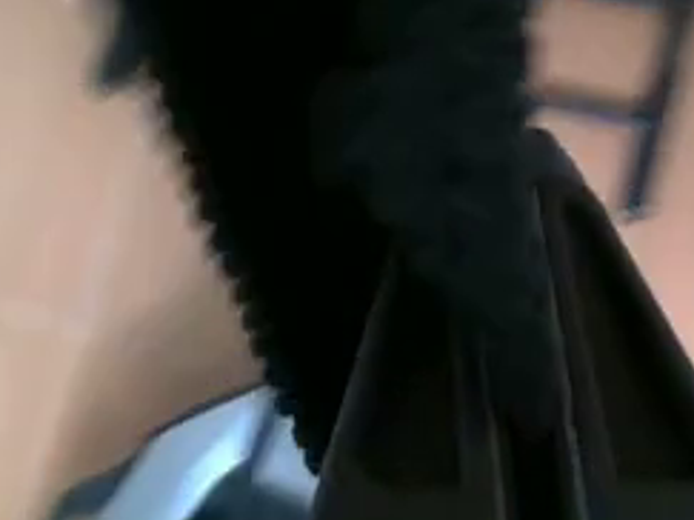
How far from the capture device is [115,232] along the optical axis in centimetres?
133.2

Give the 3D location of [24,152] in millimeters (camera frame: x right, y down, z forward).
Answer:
(-458, -155, 1373)

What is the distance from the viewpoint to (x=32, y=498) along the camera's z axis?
1.295m

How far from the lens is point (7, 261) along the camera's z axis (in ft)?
4.453

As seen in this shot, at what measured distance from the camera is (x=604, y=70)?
1208mm

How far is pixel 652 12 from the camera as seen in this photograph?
1.200m

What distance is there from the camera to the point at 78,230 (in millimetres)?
1343

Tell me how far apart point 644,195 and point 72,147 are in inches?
31.46

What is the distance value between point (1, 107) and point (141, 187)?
251 mm

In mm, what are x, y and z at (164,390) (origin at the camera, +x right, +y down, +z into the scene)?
(-242, 175, 1287)

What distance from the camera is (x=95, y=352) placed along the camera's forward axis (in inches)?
51.74

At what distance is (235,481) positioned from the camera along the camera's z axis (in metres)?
0.993

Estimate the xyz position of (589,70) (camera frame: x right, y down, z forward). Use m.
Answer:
(0.327, -0.254, 1.213)

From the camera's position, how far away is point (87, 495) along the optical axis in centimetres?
105.8
